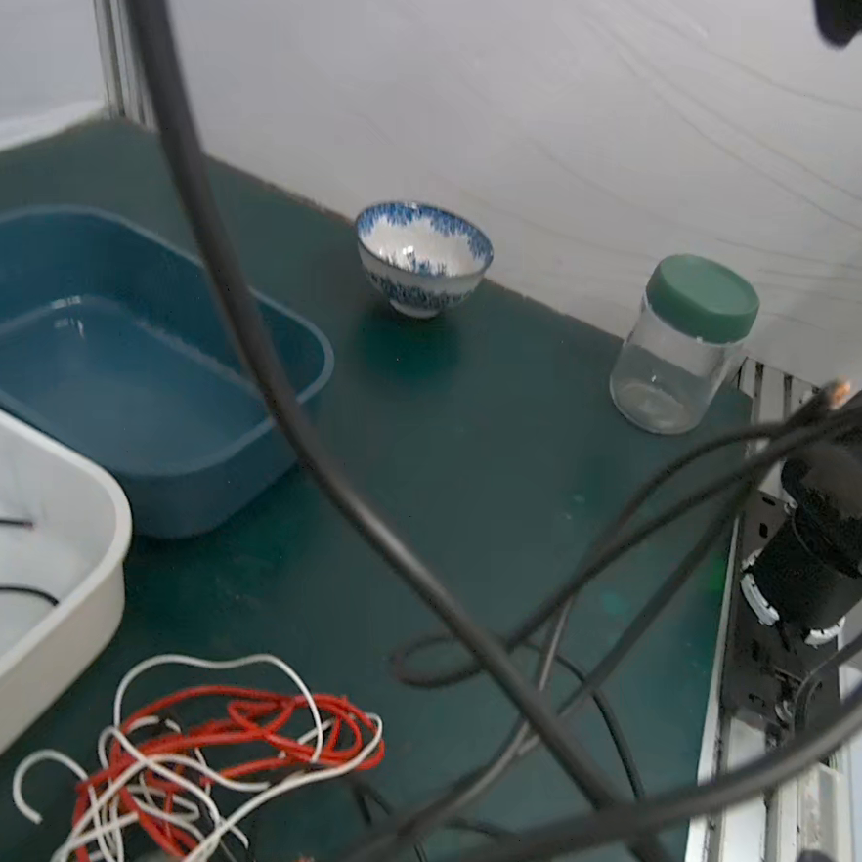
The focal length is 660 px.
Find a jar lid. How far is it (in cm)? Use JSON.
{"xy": [709, 297], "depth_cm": 47.3}
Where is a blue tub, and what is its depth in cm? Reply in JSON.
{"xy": [101, 251], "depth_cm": 46.2}
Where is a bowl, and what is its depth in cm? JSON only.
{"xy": [423, 285], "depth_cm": 52.6}
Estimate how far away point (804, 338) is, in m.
0.633
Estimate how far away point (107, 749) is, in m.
0.296
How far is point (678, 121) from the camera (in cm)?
56.5
